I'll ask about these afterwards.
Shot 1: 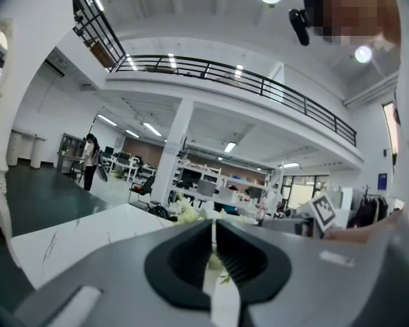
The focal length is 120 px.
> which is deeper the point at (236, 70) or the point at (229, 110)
My answer is the point at (236, 70).
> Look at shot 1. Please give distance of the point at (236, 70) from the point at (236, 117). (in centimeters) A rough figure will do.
~141 centimeters
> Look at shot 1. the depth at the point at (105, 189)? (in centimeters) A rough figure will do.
339 centimeters from the camera.
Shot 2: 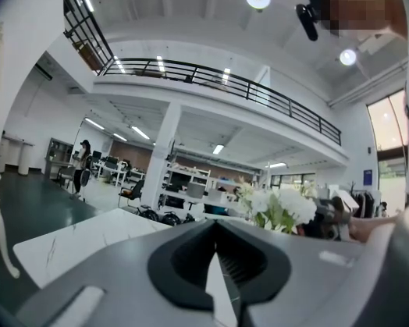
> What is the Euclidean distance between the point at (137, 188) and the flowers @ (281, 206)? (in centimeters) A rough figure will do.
Around 351 centimeters.
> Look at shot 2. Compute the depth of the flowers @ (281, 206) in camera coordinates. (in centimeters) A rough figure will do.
18 centimeters from the camera.
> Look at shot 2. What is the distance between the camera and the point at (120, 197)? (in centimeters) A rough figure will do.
The camera is 292 centimeters from the point at (120, 197).
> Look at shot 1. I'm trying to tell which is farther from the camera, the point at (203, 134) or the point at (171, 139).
The point at (203, 134) is the more distant one.
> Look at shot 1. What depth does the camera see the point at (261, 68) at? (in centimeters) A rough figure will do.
It's roughly 409 centimeters from the lens.
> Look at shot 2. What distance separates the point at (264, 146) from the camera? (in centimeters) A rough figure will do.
Estimated at 396 centimeters.
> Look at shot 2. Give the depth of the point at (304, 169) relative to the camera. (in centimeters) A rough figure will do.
Roughly 472 centimeters.
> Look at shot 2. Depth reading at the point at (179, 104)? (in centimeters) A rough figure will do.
Approximately 214 centimeters.
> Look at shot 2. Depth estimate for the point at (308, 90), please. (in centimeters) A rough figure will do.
It's roughly 322 centimeters from the lens.
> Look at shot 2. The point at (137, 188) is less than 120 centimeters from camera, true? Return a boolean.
false
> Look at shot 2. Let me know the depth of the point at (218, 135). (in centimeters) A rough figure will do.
395 centimeters.
